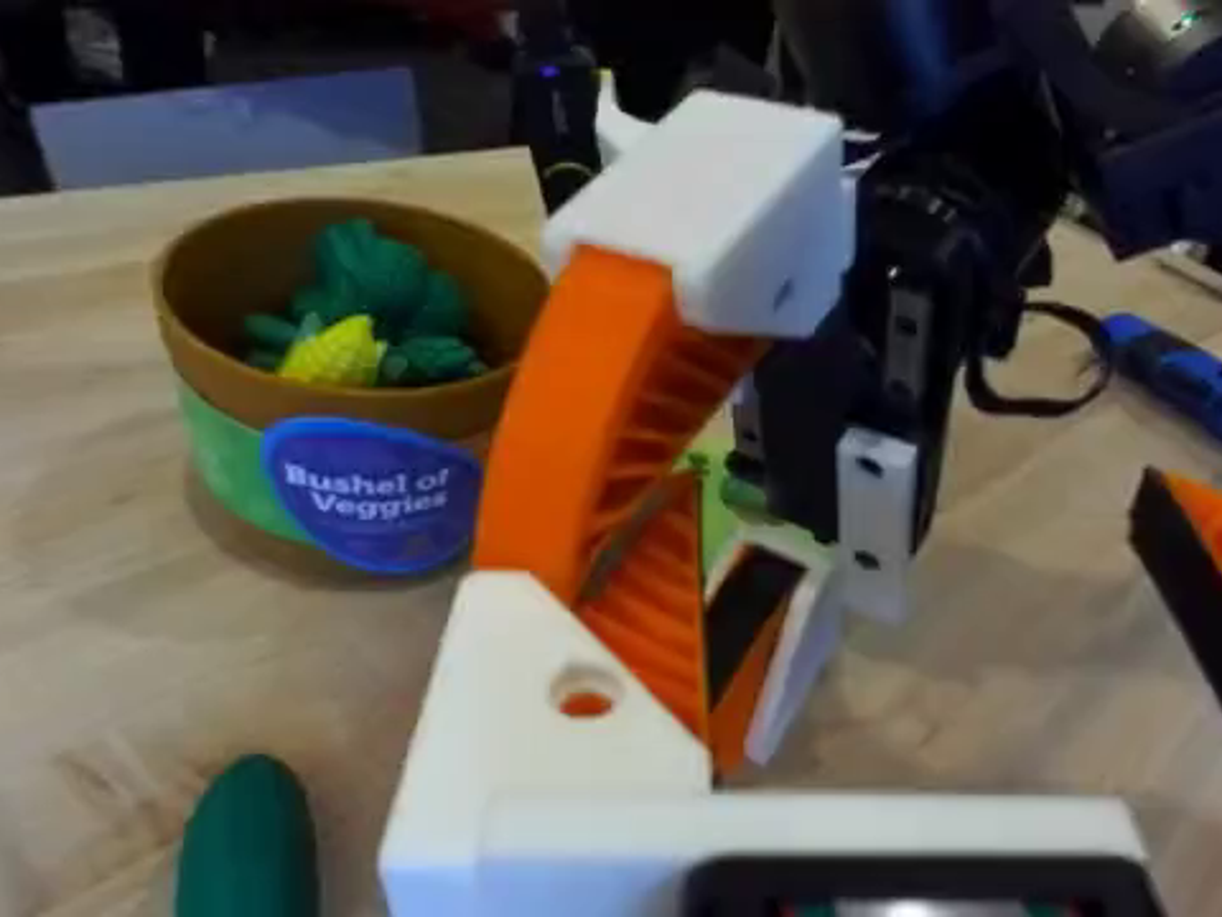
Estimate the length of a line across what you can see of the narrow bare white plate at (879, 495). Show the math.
True span ~ 2.0 cm
Opposite edges: (839, 522), (912, 527)
Span in the image = sqrt((912 - 839)**2 + (527 - 522)**2) = 73 px
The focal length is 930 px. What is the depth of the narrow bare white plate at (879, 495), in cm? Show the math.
Depth = focal length * true span / span in the image = 930 * 2.0 / 73 = 25.5 cm
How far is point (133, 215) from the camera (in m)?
0.521
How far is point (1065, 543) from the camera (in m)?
0.485
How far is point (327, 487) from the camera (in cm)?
29.9
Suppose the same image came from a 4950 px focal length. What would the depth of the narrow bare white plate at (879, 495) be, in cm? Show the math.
Depth = focal length * true span / span in the image = 4950 * 2.0 / 73 = 135.6 cm
